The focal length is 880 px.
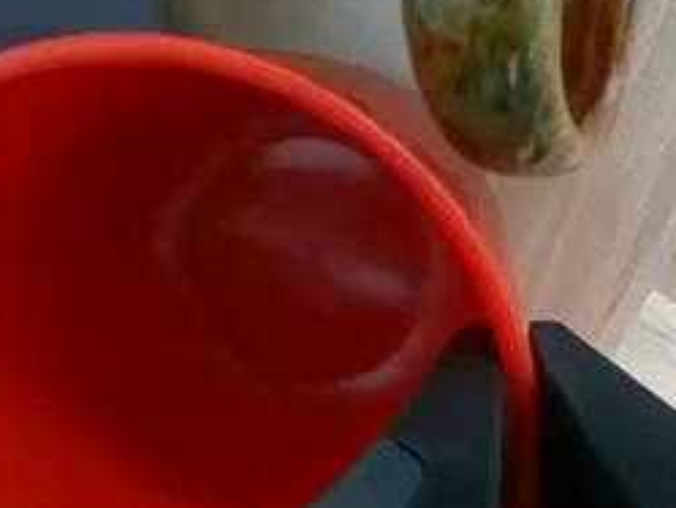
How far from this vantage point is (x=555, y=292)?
0.576 ft

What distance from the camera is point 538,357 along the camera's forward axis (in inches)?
3.67

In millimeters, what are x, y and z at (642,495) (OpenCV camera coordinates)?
(22, 18, 63)

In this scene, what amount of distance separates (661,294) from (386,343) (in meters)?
0.174

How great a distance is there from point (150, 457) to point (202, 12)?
0.323 ft

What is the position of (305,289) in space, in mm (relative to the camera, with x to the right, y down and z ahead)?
(-6, 6, 168)

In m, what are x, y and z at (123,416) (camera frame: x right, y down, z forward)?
(-0.034, 0.026, 0.150)

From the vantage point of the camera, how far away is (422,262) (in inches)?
6.43

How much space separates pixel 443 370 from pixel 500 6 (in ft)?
0.121

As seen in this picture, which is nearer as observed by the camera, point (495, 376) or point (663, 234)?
point (495, 376)

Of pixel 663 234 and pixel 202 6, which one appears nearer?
pixel 663 234

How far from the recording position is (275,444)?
0.530 ft

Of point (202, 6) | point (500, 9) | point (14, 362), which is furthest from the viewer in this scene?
point (202, 6)

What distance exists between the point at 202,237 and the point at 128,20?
0.051m

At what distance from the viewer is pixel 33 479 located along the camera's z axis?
0.132 m

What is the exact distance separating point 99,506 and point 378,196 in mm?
70

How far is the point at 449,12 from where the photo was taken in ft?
0.264

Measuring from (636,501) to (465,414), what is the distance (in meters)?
0.019

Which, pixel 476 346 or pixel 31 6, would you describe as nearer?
pixel 476 346

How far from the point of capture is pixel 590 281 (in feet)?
0.568

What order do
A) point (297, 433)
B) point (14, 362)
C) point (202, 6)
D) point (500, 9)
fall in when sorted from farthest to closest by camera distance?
point (202, 6) > point (297, 433) > point (14, 362) > point (500, 9)

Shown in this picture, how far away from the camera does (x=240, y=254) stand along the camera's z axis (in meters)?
0.169

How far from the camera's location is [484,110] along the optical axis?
85 mm
